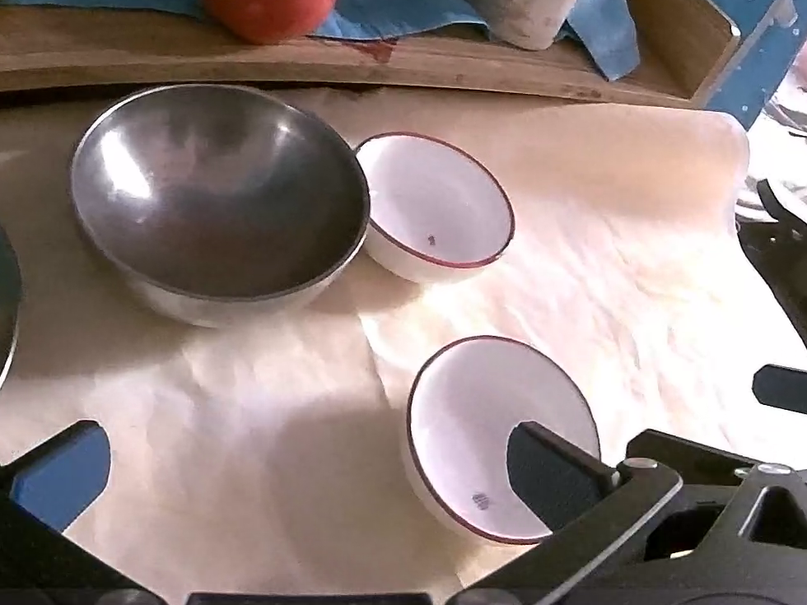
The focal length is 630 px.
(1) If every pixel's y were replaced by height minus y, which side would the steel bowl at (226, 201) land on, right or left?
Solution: left
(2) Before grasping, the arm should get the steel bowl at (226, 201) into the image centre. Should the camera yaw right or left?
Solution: left
